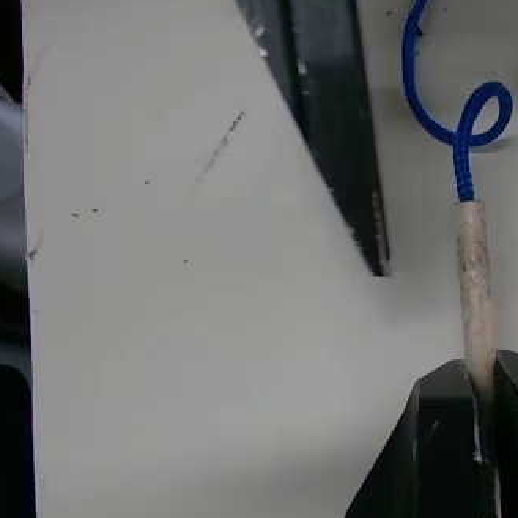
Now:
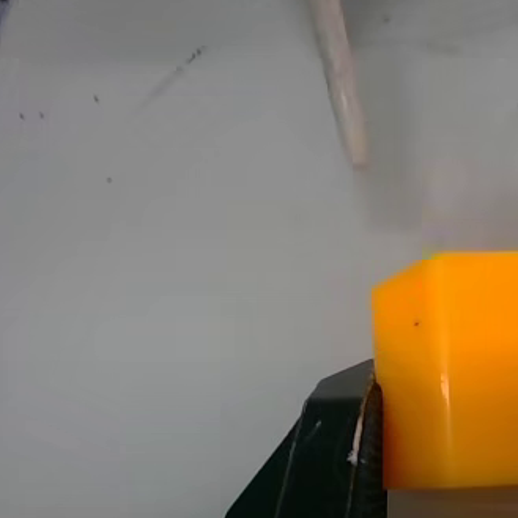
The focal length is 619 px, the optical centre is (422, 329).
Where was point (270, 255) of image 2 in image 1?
[368, 304]
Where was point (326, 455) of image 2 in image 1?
on the gripper
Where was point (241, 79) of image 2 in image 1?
[287, 136]
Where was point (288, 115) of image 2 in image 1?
hidden
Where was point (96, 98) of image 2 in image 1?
[145, 181]
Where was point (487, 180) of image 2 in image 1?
out of view
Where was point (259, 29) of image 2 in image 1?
hidden
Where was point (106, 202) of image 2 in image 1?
[187, 284]
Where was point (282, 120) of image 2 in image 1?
hidden
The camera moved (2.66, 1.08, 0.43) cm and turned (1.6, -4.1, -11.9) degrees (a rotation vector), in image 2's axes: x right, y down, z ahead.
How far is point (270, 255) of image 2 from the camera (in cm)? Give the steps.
Match in image 1: (368, 304)
Lens distortion: small
With the camera's turn undone = (368, 304) rotated by (-1.6, 4.1, 11.9) degrees = (417, 315)
Parallax in x = 417 - 270 = 147 px
Pixels from centre = 417 - 422 = -5 px
Depth = (focal length * move right - pixels from centre * move ahead) / parallax = (619 * 2.66 - (-5) * 0.43) / 147 = (1646.54 - (-2.15)) / 147 = 1648.69 / 147 = 11.2 cm
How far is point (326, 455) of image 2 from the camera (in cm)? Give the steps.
Match in image 1: it moves with the camera, so can't triangulate
Depth: about 7.0 cm
